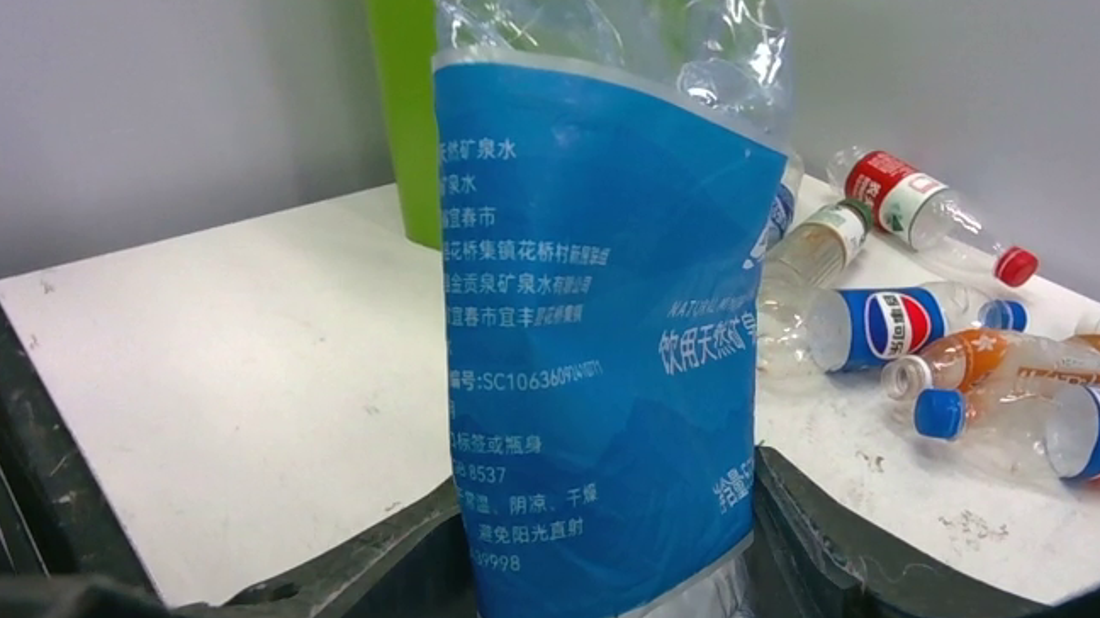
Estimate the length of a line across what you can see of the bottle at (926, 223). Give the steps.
Physical size: about 5.8 cm
Opposite edges: (910, 245), (951, 191)
Apparent size = sqrt((951 - 910)^2 + (245 - 191)^2) = 68 px
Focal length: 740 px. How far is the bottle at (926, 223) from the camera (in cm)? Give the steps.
Distance = focal length * physical size / apparent size = 740 * 5.8 / 68 = 63.1 cm
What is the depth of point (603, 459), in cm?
8.8
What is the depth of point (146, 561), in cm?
35.1
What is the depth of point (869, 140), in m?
0.764
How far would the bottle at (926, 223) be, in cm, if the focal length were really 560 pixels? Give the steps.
Distance = focal length * physical size / apparent size = 560 * 5.8 / 68 = 47.8 cm
